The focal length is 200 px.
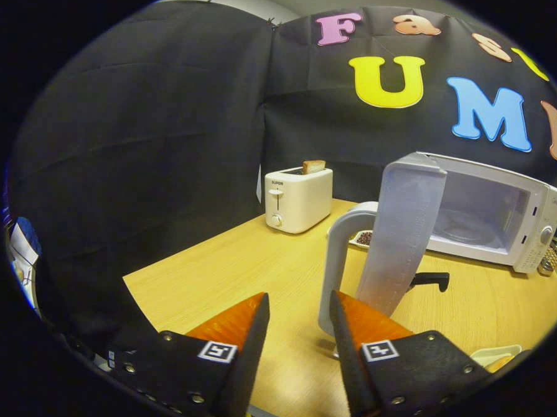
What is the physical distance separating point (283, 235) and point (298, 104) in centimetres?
68.8

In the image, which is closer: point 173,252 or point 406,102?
point 406,102

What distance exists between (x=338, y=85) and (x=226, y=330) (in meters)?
0.93

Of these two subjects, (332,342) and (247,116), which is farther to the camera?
(247,116)

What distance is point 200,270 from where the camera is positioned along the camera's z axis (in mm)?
381

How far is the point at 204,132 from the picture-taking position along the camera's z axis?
716 millimetres

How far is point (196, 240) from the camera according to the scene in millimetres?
811

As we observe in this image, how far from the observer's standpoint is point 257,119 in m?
0.88

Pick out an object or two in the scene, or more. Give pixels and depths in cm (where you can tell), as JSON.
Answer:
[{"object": "white microwave", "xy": [542, 210]}, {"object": "black handle", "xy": [430, 280]}, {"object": "white toaster", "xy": [298, 199], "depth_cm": 47.8}, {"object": "wooden table", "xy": [246, 263], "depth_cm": 40.7}, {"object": "glass turntable", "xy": [467, 229]}]

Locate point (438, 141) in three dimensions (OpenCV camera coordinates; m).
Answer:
(0.557, -0.287, 0.521)

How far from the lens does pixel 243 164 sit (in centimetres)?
90.1

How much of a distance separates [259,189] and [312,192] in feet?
1.79

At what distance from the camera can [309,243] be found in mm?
474

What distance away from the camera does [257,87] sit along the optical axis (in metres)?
0.81

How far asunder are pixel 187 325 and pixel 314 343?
0.19m

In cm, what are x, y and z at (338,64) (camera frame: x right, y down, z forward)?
(23.4, -73.0, 64.0)

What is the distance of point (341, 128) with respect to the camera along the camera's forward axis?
737mm

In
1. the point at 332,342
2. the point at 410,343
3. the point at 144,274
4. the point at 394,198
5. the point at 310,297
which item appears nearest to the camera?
the point at 410,343
